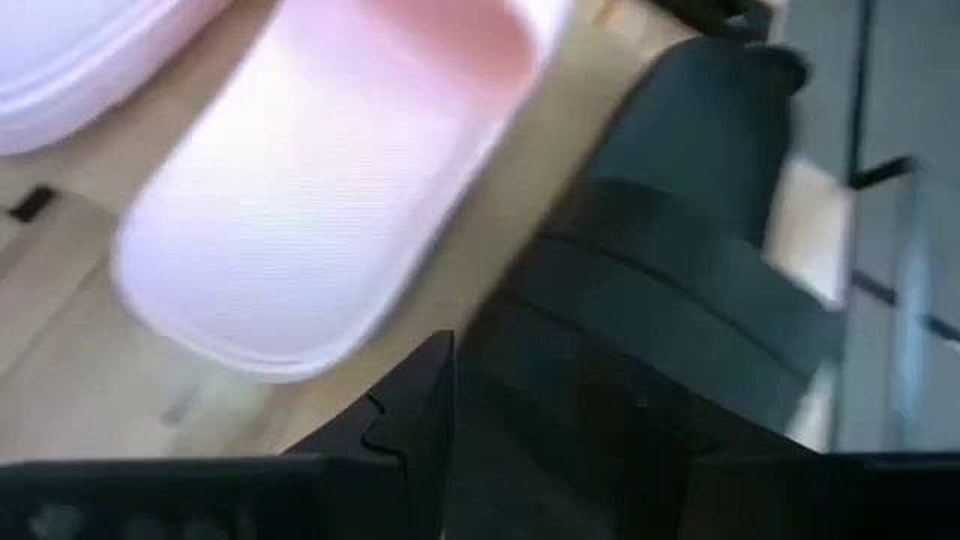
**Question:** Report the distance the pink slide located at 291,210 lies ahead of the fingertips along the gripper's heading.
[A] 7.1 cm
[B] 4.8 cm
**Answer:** B

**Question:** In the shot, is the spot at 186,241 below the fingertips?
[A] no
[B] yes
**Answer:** A

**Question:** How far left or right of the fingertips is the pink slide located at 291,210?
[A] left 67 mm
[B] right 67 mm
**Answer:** A

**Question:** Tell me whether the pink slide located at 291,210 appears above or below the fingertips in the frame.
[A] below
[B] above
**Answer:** B

